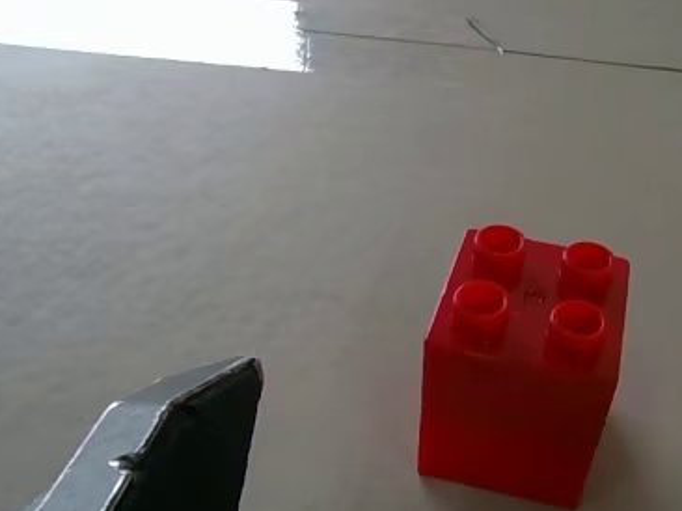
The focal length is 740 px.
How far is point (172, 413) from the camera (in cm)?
7.6
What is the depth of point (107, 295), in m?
0.159
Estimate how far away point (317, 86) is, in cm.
22.8
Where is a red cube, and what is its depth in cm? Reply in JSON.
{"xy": [522, 366], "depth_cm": 11.5}
